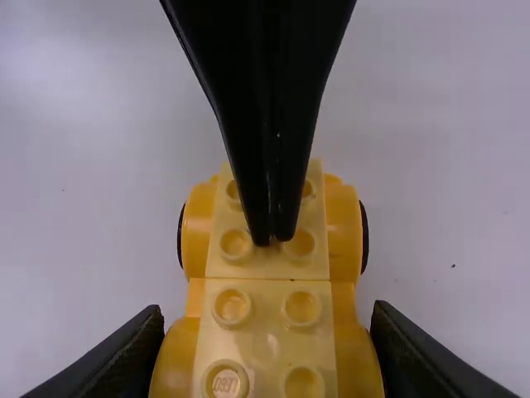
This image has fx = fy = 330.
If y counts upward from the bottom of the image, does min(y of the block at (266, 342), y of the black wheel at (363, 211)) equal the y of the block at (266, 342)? Yes
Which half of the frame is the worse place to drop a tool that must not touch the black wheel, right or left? Right
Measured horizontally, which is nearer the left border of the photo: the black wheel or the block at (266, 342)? The block
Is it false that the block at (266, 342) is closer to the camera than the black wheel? No
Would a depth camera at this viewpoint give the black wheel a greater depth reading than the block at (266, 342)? Yes
